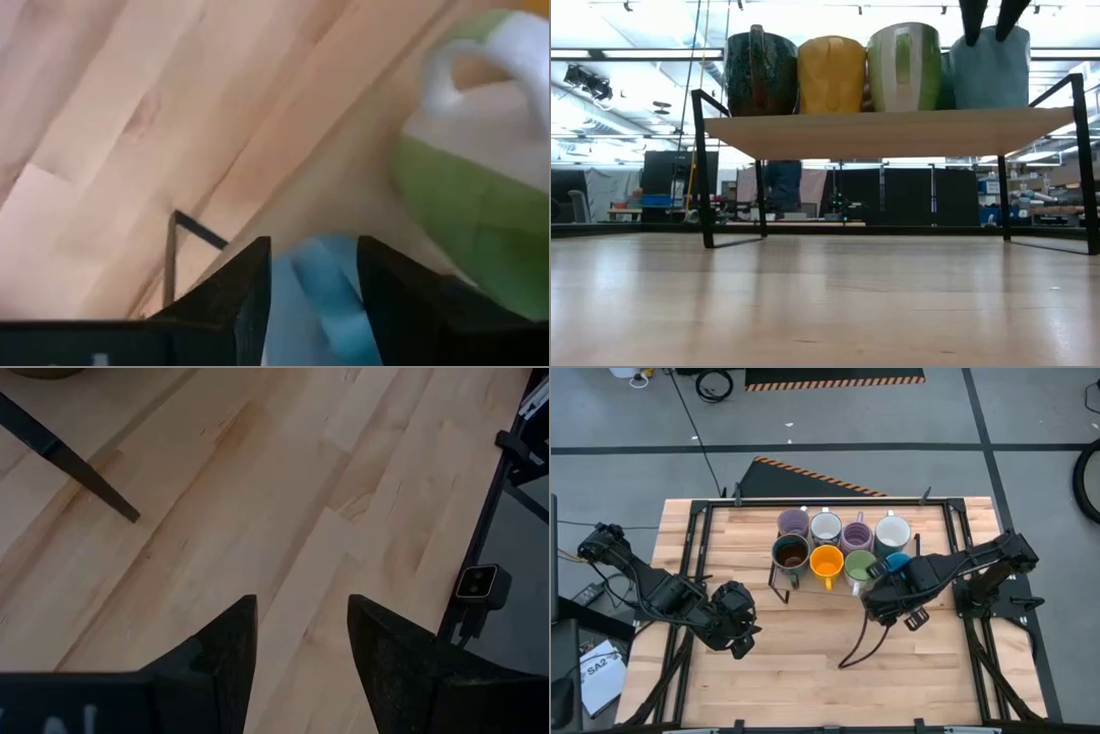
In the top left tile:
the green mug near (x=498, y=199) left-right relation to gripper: right
